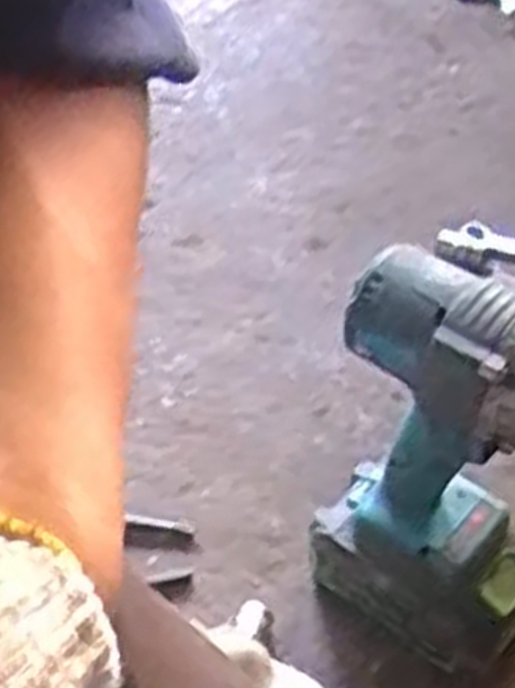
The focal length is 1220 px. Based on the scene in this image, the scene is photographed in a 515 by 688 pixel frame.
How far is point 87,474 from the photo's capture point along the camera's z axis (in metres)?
0.25

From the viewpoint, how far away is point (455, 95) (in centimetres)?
112.4

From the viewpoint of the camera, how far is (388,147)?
1128mm

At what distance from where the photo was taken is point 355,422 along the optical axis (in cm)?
88.1

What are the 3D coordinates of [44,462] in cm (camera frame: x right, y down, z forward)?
(-4.4, 2.4, 25.3)

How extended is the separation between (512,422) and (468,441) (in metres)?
0.06

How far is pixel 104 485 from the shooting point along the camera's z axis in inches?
9.99

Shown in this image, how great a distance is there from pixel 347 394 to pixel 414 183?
36.7 cm

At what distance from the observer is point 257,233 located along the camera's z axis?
1.04m

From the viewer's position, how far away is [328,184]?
3.447 ft

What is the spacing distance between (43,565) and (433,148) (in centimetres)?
99.4

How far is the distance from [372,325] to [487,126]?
75.4cm

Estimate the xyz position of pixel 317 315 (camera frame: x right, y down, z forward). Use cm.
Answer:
(4.5, -2.0, 93.2)

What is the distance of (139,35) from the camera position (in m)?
0.34

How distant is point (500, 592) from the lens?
0.68m

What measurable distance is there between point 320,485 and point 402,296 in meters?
0.30

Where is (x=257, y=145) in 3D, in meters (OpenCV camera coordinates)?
(0.001, -0.173, 1.131)
